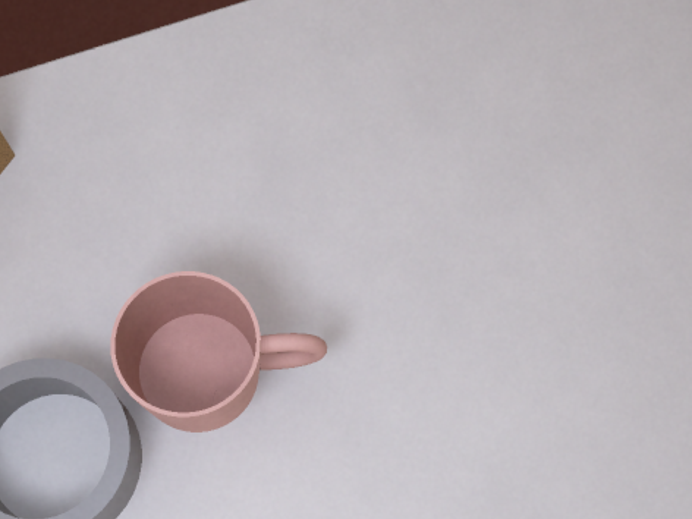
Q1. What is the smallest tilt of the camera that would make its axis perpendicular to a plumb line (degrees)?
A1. 72°

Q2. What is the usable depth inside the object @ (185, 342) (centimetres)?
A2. 6.7 centimeters

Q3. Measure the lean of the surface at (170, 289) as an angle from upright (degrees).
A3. 3°

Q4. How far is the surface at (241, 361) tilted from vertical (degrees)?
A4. 90°

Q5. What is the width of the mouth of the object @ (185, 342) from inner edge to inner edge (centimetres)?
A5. 7.4 centimeters

